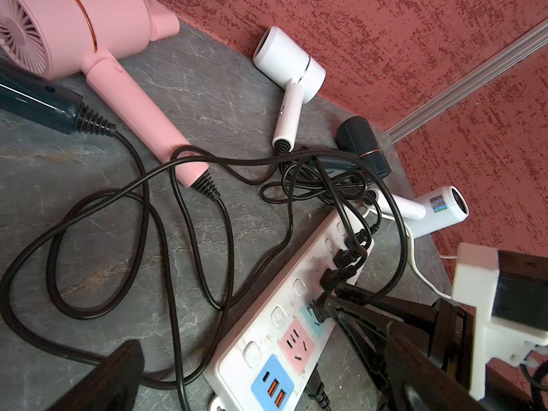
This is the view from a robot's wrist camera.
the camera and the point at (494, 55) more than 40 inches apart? no
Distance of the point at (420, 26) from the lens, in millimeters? about 493 millimeters
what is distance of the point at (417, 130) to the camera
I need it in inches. about 30.1 inches
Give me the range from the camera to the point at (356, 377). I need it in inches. about 12.1 inches
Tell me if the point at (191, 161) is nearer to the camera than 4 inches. no
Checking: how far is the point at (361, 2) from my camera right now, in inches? about 16.8 inches
